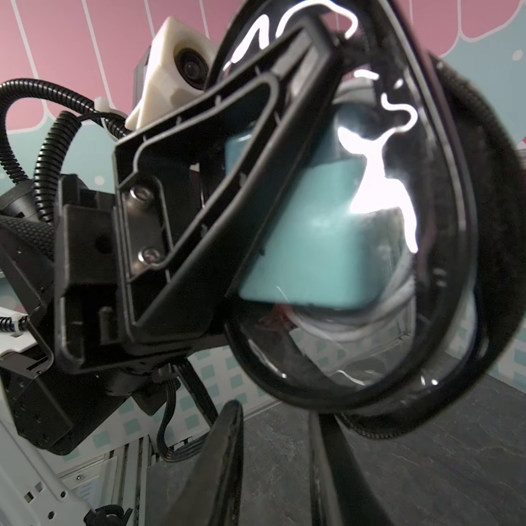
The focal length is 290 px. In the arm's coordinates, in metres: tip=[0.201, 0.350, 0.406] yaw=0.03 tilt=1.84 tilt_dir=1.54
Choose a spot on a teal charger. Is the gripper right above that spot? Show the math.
Teal charger: pixel (314, 246)
Where the gripper would land: (273, 422)
Gap right in the picture: about 0.021 m
Gap up in the picture: about -0.015 m, ignoring height (the point only appears above the landing spot because of the viewpoint)
Picture right, in the arm's axes = (cos(yaw), sin(yaw)) = (cos(0.03), sin(0.03)) = (1.000, 0.030)
Picture up, in the arm's axes = (-sin(yaw), cos(yaw)) = (-0.030, 1.000)
Move = gap right * picture right + gap up * picture up = 0.021 * (1.000, 0.030) + (-0.015) * (-0.030, 1.000) = (0.021, -0.014) m
New position = tip + move = (0.201, 0.350) + (0.021, -0.014) = (0.222, 0.336) m
Length of the move = sqrt(0.021^2 + (-0.014)^2) = 0.025 m
Lined up (within 0.02 m)? 0.025 >= 0.02, so no
